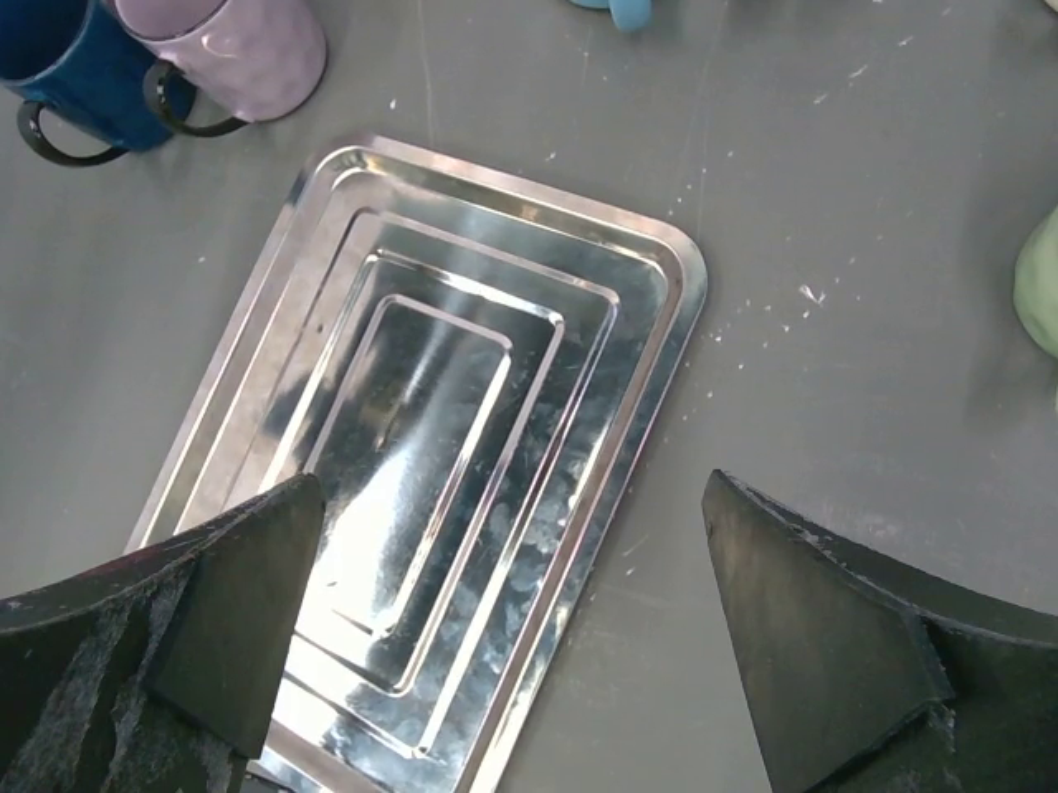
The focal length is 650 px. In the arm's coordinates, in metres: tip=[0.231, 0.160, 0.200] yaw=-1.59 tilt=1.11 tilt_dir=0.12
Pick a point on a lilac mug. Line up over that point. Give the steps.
Lilac mug: pixel (255, 53)
Spot straight below the gripper: (617, 522)
Error right in the image ≈ -0.193 m
Error up in the image ≈ 0.263 m
Image right, in the arm's axes = (cos(yaw), sin(yaw)) = (cos(-1.59), sin(-1.59)) = (-0.019, -1.000)
Image up, in the arm's axes = (-sin(yaw), cos(yaw)) = (1.000, -0.019)
Move = error right × image right + error up × image up = -0.193 × (-0.019, -1.000) + 0.263 × (1.000, -0.019) = (0.267, 0.188) m
Target = tip + move = (0.231, 0.160) + (0.267, 0.188) = (0.498, 0.348) m
Length of the move = √(0.267² + 0.188²) = 0.327 m
Lined up already (within 0.02 m)? 0.327 ≥ 0.02, so no
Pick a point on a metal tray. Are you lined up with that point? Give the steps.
Metal tray: pixel (453, 342)
Spot straight below the gripper: (617, 522)
Error right in the image ≈ -0.089 m
Error up in the image ≈ 0.100 m
Image right, in the arm's axes = (cos(yaw), sin(yaw)) = (cos(-1.59), sin(-1.59)) = (-0.019, -1.000)
Image up, in the arm's axes = (-sin(yaw), cos(yaw)) = (1.000, -0.019)
Move = error right × image right + error up × image up = -0.089 × (-0.019, -1.000) + 0.100 × (1.000, -0.019) = (0.102, 0.087) m
Target = tip + move = (0.231, 0.160) + (0.102, 0.087) = (0.333, 0.247) m
Length of the move = √(0.102² + 0.087²) = 0.134 m
Lined up (within 0.02 m)? 0.134 ≥ 0.02, so no
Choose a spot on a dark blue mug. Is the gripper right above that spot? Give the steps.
Dark blue mug: pixel (71, 61)
Spot straight below the gripper: (617, 522)
Error right in the image ≈ -0.294 m
Error up in the image ≈ 0.256 m
Image right, in the arm's axes = (cos(yaw), sin(yaw)) = (cos(-1.59), sin(-1.59)) = (-0.019, -1.000)
Image up, in the arm's axes = (-sin(yaw), cos(yaw)) = (1.000, -0.019)
Move = error right × image right + error up × image up = -0.294 × (-0.019, -1.000) + 0.256 × (1.000, -0.019) = (0.262, 0.289) m
Target = tip + move = (0.231, 0.160) + (0.262, 0.289) = (0.493, 0.449) m
Length of the move = √(0.262² + 0.289²) = 0.390 m
Lined up (within 0.02 m)? 0.390 ≥ 0.02, so no
